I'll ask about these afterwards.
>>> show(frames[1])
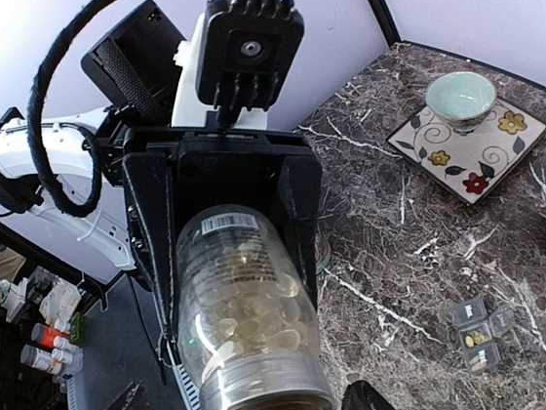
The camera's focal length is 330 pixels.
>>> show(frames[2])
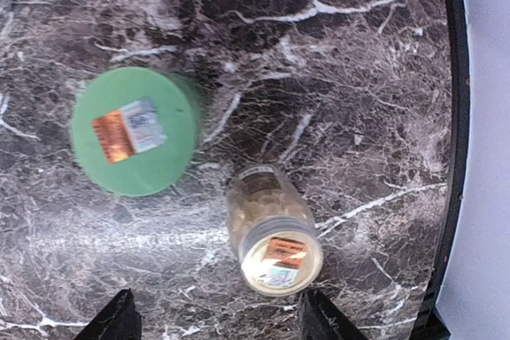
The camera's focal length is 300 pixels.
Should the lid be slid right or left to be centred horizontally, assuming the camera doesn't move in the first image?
Left
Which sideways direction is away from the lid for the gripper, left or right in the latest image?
Right
